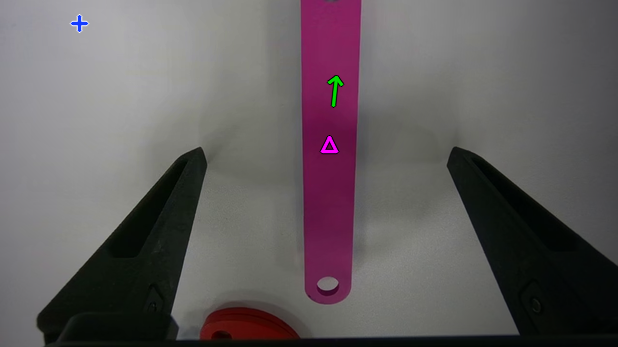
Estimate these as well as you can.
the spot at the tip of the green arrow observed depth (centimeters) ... 10
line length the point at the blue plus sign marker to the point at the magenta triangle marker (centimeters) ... 10
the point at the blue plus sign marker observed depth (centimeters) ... 12
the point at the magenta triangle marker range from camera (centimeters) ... 11
